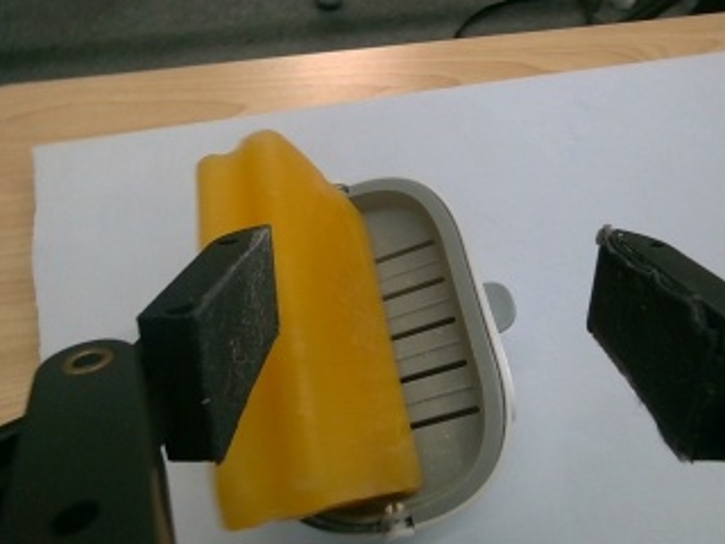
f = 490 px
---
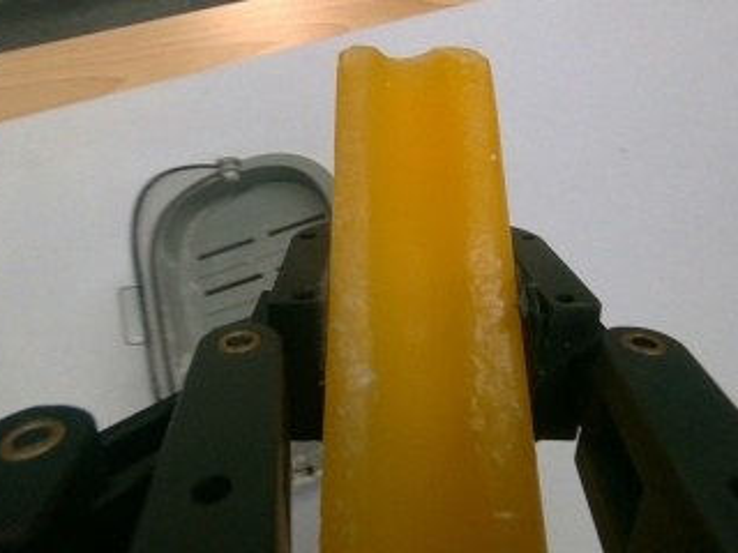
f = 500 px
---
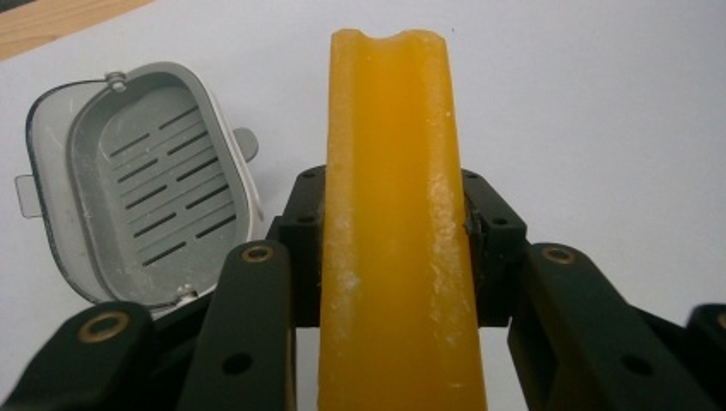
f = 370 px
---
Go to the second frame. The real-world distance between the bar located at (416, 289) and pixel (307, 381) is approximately 0.024 metres.
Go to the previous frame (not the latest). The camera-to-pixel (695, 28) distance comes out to 0.327 metres.
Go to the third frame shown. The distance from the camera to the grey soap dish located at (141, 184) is 0.193 metres.
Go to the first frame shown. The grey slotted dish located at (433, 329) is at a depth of 0.187 metres.
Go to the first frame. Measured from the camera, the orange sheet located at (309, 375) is 0.128 metres away.
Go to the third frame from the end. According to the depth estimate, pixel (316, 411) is 0.129 metres from the camera.
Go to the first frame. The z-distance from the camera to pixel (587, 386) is 0.220 metres.
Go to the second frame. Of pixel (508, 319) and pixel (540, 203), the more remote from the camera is pixel (540, 203).
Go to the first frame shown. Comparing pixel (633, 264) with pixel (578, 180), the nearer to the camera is pixel (633, 264).
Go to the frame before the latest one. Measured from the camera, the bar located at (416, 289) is 0.083 metres away.
